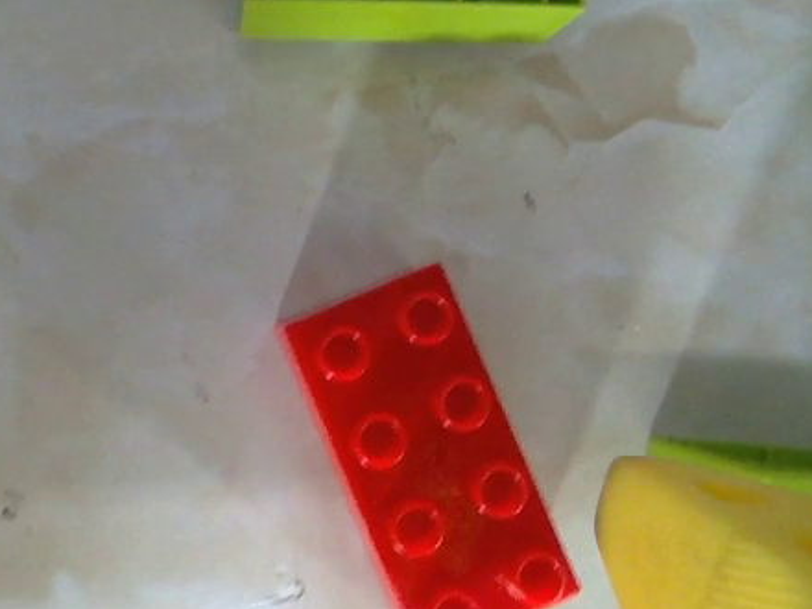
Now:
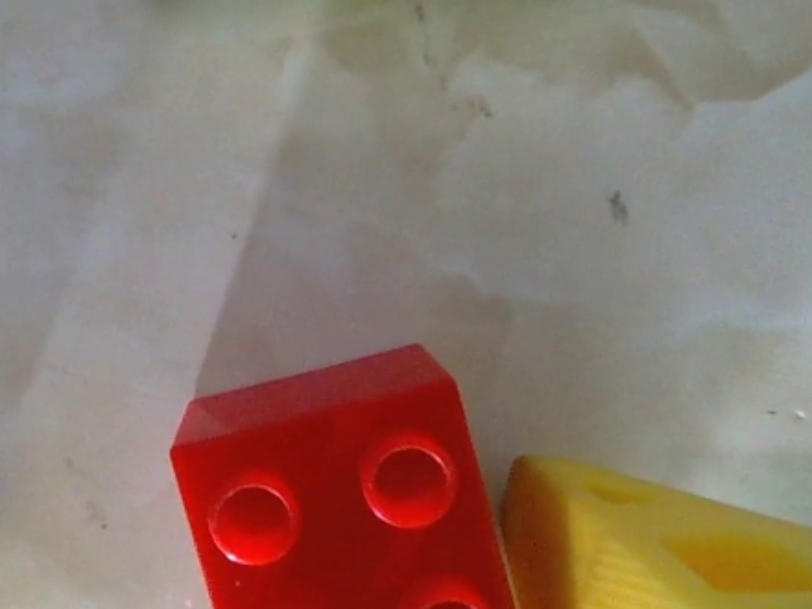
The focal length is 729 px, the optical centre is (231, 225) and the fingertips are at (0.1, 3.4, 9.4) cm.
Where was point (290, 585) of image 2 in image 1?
[367, 392]
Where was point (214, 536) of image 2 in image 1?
[319, 366]
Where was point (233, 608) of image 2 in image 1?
[332, 409]
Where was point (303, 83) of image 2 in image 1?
[343, 118]
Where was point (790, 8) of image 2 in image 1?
[620, 91]
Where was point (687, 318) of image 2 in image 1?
[571, 268]
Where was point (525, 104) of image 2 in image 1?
[474, 137]
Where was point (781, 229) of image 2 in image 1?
[622, 218]
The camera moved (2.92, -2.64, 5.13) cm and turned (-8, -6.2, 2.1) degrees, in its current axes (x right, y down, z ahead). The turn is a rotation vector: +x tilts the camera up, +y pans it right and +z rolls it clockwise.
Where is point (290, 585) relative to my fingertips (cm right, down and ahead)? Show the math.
Same point in image 1: (367, 392)
Lens distortion: small
Without the rotation = (367, 392) rotated by (8, 6.2, -2.1) degrees = (451, 284)
Parallax in y = 284 - 585 = -301 px
Pixels from centre = 284 - 225 = 59 px
Depth = (focal length * move down - pixels from centre * move ahead) / parallax = (729 * (-2.64) - 59 * 5.13) / (-301) = (-1924.56 - 302.67) / (-301) = -2227.23 / (-301) = 7.4 cm
Right of the camera = (x - centre x) * depth / focal length = (290 - 231) * 7.4 / 729 = 0.6 cm
Down from the camera = (y - centre y) * depth / focal length = (585 - 225) * 7.4 / 729 = 3.7 cm
From the fingertips = (right, down, depth) - fingertips = (0.6, 3.7, 7.4) - (0.1, 3.4, 9.4) = (0.5, 0.3, -2.0) cm
Between the fingers? yes
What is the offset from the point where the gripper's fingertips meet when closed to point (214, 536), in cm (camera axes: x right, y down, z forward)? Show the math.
Same point in image 1: (319, 366)
Lens distortion: small
Without the rotation = (319, 366) rotated by (8, 6.2, -2.1) degrees = (402, 259)
Parallax in y = 259 - 536 = -277 px
Pixels from centre = 259 - 225 = 34 px
Depth = (focal length * move down - pixels from centre * move ahead) / parallax = (729 * (-2.64) - 34 * 5.13) / (-277) = (-1924.56 - 174.42) / (-277) = -2098.98 / (-277) = 7.6 cm
Right of the camera = (x - centre x) * depth / focal length = (214 - 231) * 7.6 / 729 = -0.2 cm
Down from the camera = (y - centre y) * depth / focal length = (536 - 225) * 7.6 / 729 = 3.2 cm
From the fingertips = (right, down, depth) - fingertips = (-0.2, 3.2, 7.6) - (0.1, 3.4, 9.4) = (-0.3, -0.2, -1.8) cm
Between the fingers? yes
